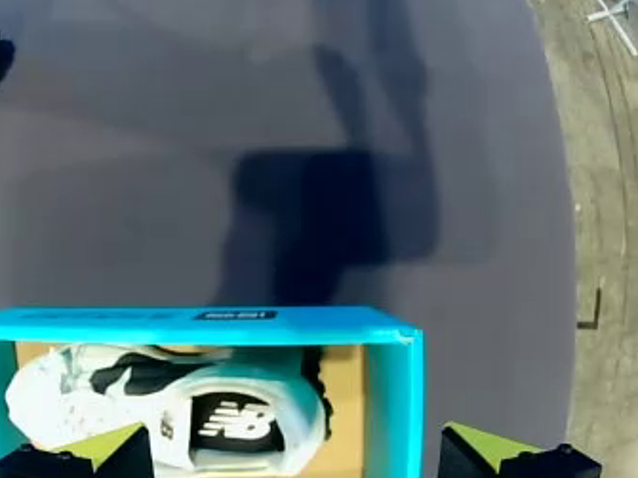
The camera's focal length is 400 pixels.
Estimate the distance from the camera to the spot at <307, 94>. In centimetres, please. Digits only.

36.6

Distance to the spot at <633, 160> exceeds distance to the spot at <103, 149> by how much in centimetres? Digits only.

91.5

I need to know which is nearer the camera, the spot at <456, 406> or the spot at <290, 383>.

spot at <290, 383>

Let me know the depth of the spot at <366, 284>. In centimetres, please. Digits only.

35.4

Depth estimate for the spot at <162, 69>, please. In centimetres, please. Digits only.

36.0

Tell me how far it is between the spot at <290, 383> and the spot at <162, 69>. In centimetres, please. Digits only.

32.0

